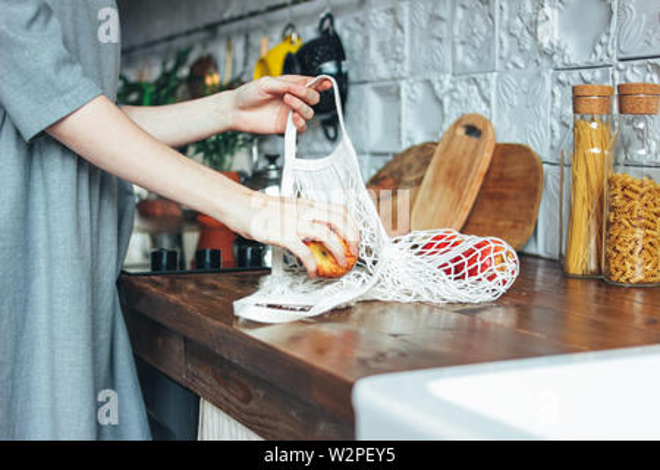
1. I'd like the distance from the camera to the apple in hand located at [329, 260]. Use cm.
158.2 cm, roughly.
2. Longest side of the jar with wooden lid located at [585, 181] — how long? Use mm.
I'd guess 301 mm.
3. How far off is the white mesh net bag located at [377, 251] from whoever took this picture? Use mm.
It's 1662 mm away.
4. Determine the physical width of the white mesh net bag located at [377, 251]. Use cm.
It's about 34.7 cm across.
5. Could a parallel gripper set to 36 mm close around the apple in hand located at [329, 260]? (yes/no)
No
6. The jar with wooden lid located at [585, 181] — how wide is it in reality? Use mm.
Somewhere near 67 mm.
